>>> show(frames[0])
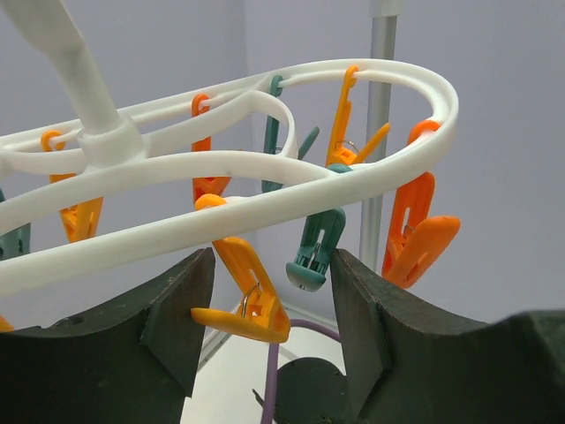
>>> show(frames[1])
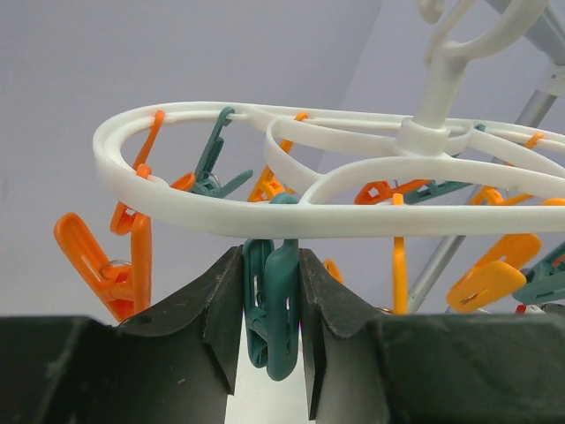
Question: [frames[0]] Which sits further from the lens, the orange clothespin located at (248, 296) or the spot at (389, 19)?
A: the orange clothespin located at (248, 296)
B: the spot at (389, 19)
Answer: B

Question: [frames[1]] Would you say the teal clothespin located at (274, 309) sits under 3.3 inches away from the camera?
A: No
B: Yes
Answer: A

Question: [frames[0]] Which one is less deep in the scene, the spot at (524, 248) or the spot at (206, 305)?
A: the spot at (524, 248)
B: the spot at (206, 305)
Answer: B

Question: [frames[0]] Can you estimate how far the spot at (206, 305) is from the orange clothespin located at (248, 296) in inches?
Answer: 0.7 inches

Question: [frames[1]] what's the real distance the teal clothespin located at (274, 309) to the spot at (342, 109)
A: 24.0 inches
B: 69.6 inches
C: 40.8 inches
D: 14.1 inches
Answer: A

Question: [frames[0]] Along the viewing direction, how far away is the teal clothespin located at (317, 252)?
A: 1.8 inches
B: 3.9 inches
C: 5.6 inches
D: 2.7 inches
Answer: C

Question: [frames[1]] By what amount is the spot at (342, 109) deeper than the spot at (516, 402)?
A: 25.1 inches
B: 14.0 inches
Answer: A

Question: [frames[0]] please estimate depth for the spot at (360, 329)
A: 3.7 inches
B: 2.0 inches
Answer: A

